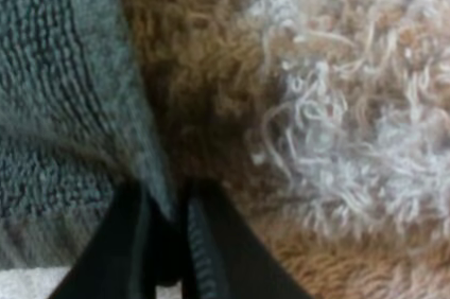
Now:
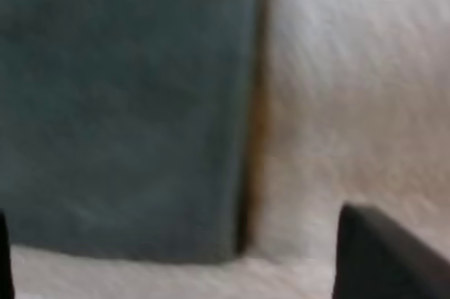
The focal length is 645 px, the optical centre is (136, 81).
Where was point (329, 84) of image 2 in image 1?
out of view
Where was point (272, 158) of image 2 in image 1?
out of view
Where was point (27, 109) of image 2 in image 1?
out of view
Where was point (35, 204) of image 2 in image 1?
out of view
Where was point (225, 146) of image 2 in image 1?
out of view
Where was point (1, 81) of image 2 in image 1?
out of view
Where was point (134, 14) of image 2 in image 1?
out of view
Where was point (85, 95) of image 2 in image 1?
out of view
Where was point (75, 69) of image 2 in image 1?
out of view
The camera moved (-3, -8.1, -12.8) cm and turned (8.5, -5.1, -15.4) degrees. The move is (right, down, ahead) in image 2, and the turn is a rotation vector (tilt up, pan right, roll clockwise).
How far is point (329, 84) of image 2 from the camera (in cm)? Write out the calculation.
In image 1: out of view, so can't triangulate
Depth by eye ~ 25.7 cm
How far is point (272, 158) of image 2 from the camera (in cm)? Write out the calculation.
In image 1: out of view, so can't triangulate
Depth by eye ~ 26.4 cm
